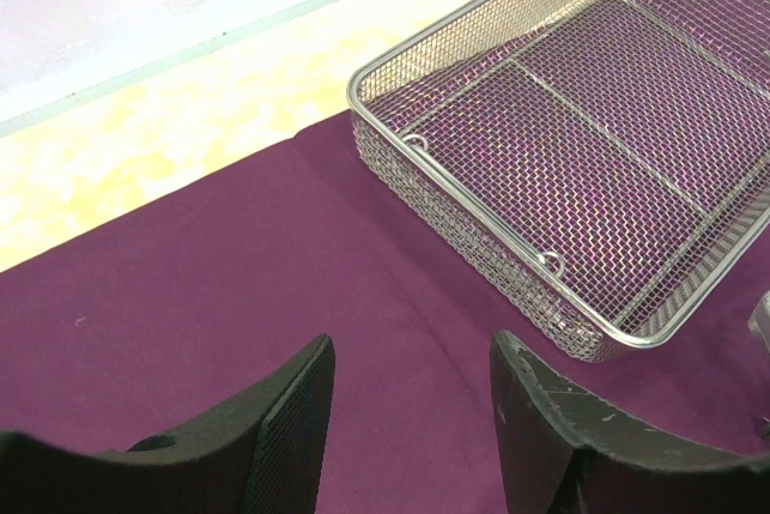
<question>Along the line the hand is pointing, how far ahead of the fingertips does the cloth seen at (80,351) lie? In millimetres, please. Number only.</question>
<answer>85</answer>
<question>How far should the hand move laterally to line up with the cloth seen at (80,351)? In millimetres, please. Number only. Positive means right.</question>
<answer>-202</answer>
